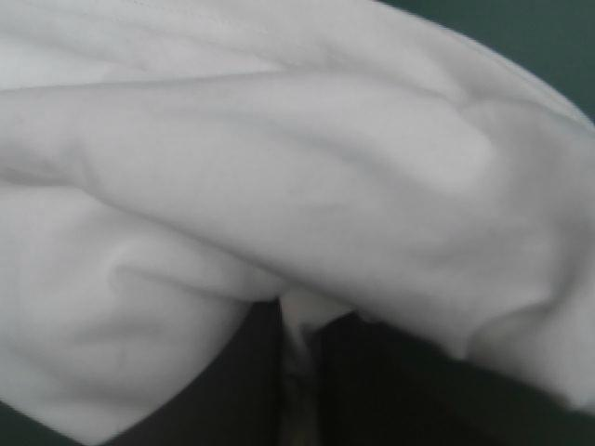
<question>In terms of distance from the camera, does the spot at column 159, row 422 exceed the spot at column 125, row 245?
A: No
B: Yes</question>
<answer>A</answer>
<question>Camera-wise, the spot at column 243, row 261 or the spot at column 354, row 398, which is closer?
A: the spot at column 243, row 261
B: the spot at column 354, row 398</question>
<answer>B</answer>
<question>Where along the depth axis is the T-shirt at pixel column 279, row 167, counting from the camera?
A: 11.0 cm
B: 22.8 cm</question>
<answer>A</answer>
